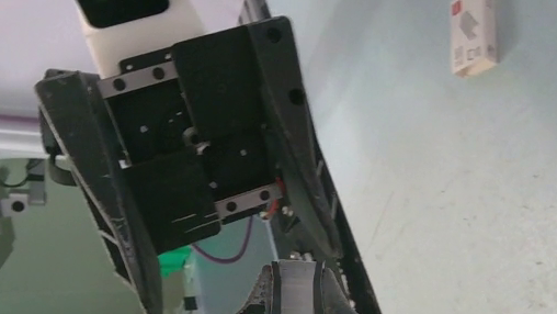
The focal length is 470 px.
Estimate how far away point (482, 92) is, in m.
0.328
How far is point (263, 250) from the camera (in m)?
0.662
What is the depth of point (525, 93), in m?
0.297
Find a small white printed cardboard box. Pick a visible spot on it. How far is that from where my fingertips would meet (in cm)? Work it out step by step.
Where the fingertips would meet: at (299, 273), depth ≈ 14.9 cm
Small white printed cardboard box: at (473, 4), depth ≈ 31.6 cm
Forward = object depth − fingertip depth = 31.6 − 14.9 = 16.7 cm
Right of the fingertips ≈ 11.5 cm
Down from the fingertips ≈ -16.1 cm
Total distance = √(forward² + right² + down²) = √(16.7² + 11.5² + (-16.1)²) = 25.9 cm
